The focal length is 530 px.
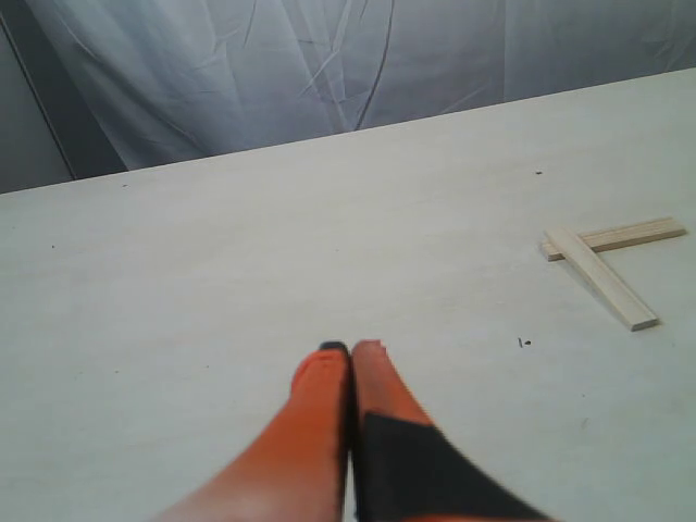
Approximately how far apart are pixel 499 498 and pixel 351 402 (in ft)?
0.131

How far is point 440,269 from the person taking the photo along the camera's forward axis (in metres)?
0.427

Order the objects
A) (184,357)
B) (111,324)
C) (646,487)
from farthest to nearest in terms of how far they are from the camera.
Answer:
(111,324)
(184,357)
(646,487)

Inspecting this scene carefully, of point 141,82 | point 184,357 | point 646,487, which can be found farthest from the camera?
point 141,82

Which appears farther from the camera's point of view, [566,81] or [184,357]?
[566,81]

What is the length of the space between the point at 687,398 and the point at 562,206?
0.212 m

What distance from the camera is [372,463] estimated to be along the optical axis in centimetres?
7.3

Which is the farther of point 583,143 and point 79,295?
point 583,143

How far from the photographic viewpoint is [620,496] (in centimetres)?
26.4

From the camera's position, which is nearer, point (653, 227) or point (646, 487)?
point (646, 487)

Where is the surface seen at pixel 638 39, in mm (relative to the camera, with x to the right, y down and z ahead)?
(437, -295, 808)

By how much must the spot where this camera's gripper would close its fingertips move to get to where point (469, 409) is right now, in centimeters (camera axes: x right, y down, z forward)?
(7.1, 6.9, 19.6)

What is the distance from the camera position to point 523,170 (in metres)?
0.544

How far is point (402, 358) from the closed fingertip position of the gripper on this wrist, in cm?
24.3

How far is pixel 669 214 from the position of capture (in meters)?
0.452

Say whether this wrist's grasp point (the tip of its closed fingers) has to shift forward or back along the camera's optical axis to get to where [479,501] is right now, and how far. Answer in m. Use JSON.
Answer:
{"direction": "back", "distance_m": 0.057}

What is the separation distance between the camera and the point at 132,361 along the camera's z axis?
15.15 inches

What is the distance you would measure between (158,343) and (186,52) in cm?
50.1

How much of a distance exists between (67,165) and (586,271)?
942 millimetres

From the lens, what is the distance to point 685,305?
365mm

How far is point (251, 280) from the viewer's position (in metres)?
0.448

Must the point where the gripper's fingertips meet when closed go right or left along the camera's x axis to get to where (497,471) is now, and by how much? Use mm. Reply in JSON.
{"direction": "right", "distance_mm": 78}

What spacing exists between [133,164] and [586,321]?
0.820m

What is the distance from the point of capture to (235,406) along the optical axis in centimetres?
34.0

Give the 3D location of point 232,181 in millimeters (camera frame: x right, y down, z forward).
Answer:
(-129, -63, 608)

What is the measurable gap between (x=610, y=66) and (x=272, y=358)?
731 millimetres

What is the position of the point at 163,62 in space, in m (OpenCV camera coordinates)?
(-0.262, -0.250, 0.774)
